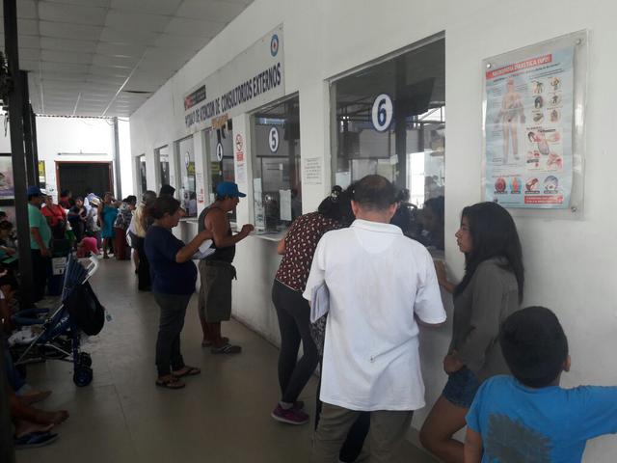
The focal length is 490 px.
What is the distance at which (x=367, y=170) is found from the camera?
3.28 m

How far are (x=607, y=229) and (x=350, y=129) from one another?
1.97 metres

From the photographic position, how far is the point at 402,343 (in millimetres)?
1821

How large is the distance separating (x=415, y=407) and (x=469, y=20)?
168cm

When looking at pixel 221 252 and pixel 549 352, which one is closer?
pixel 549 352

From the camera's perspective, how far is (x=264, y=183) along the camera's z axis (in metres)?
4.80

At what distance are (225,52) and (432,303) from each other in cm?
425

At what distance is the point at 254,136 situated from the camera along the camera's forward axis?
15.8 ft

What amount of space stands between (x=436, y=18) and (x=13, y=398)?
303 cm

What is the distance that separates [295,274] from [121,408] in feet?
5.28

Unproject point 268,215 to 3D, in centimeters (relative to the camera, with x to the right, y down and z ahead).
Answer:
(-39, -15, 477)

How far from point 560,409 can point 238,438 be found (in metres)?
2.08

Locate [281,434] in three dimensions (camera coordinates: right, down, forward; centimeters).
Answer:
(-15, 118, 287)

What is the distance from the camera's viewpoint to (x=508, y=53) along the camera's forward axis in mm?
2027

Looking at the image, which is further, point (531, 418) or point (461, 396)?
point (461, 396)

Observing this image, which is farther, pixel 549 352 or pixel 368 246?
pixel 368 246

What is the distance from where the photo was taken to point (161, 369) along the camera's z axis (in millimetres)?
3551

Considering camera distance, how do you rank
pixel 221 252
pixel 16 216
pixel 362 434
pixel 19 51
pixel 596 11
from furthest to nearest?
pixel 19 51
pixel 16 216
pixel 221 252
pixel 362 434
pixel 596 11

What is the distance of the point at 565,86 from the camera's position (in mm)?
1811

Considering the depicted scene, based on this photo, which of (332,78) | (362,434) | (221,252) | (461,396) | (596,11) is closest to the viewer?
(596,11)

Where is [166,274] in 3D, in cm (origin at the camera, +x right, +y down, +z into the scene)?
(-97, 29, 335)

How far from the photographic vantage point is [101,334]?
4.96m

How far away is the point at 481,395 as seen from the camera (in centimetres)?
133
